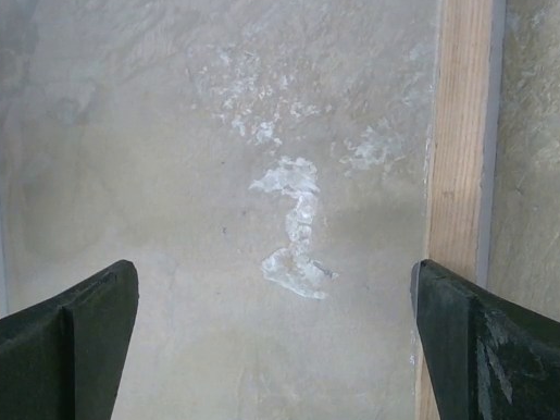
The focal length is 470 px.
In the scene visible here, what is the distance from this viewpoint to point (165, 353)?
250 mm

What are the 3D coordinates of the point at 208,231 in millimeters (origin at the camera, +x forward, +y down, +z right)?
(225, 10, -34)

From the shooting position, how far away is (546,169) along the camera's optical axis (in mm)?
147

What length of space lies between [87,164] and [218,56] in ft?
0.357

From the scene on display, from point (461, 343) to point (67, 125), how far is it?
0.248 m

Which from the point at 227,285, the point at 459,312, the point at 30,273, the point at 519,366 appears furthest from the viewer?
the point at 30,273

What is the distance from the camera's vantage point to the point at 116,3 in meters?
0.244

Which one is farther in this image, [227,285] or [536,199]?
[227,285]

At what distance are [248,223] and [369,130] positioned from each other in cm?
6.9

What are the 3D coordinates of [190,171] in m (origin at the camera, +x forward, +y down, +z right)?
(0.228, -0.018, -0.043)

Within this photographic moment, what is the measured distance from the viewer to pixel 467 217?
0.462 feet

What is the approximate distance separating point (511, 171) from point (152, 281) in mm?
179

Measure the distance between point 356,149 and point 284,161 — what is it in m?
0.033

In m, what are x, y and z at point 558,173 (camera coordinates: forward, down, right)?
(0.146, -0.011, 0.086)

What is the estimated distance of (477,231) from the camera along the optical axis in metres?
0.140

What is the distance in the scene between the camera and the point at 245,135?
8.20 inches

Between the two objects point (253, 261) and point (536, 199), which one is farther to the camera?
point (253, 261)

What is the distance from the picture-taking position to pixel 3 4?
0.981ft

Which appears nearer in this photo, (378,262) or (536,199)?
(536,199)

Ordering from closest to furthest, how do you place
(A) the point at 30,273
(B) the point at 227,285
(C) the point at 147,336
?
(B) the point at 227,285 < (C) the point at 147,336 < (A) the point at 30,273

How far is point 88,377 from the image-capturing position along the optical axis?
0.356ft

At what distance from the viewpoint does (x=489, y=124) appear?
142 millimetres

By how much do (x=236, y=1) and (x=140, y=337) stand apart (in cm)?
17.9
